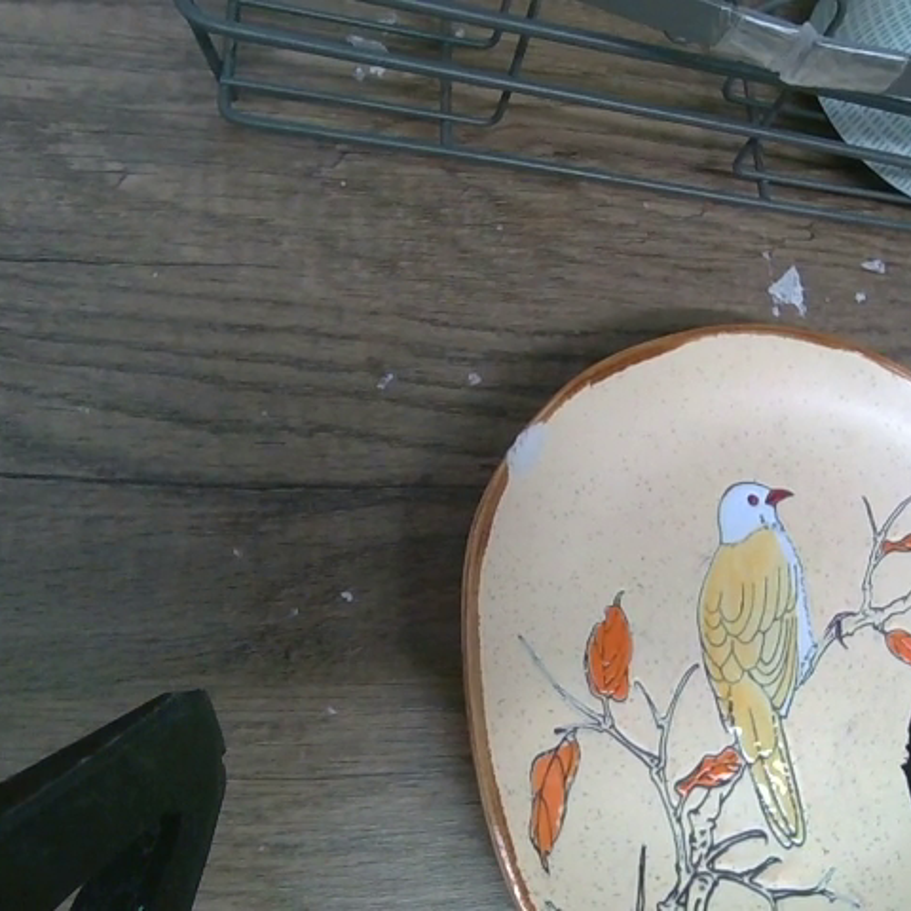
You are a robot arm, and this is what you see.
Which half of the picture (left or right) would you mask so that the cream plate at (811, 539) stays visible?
left
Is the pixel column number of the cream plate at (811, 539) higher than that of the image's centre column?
yes
